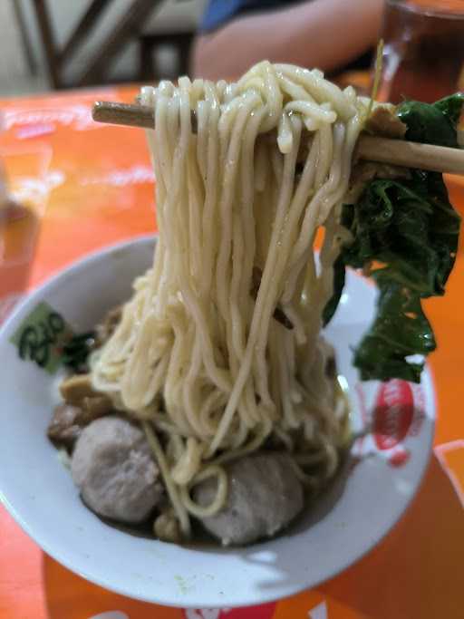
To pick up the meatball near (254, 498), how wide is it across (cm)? 3.7 cm
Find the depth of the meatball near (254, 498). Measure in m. 0.281 m
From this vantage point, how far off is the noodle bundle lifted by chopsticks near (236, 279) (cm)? 27.1 cm
